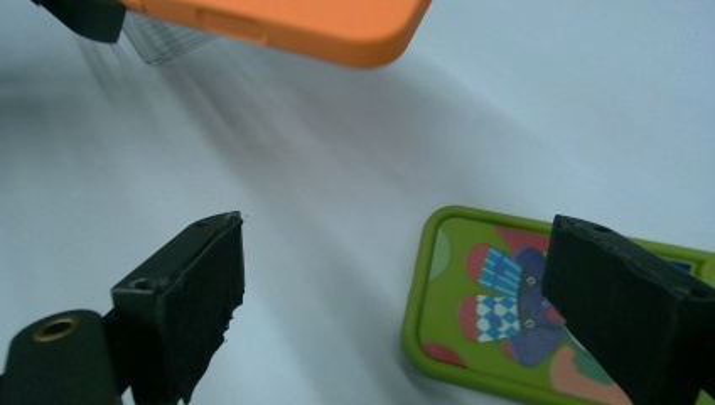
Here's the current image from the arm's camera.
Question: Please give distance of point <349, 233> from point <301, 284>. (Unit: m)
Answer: The distance is about 0.034 m.

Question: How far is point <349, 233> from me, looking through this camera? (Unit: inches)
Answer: Point <349, 233> sits about 7.2 in away.

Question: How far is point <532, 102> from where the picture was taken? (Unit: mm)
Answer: I'd estimate 220 mm.

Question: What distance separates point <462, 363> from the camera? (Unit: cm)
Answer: I'd estimate 13.7 cm.

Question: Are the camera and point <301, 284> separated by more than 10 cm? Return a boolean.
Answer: True

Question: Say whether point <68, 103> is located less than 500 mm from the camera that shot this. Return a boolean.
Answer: True

